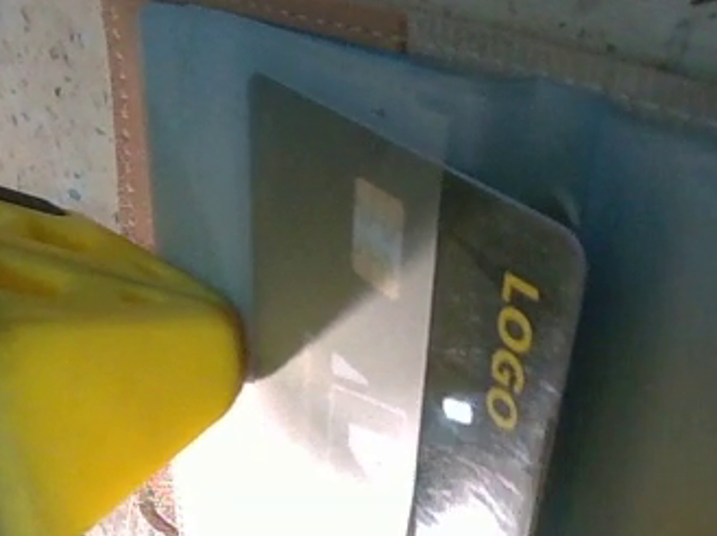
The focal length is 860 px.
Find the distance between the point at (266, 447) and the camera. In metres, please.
Approximately 0.126m.
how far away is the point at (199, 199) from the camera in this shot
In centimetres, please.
The point at (199, 199) sits about 12.4cm away.
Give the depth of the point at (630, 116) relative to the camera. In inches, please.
2.9in, roughly.
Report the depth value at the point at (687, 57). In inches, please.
Depth: 2.8in.
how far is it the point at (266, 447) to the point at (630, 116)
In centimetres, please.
Close to 7.5cm.
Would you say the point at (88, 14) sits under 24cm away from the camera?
Yep.
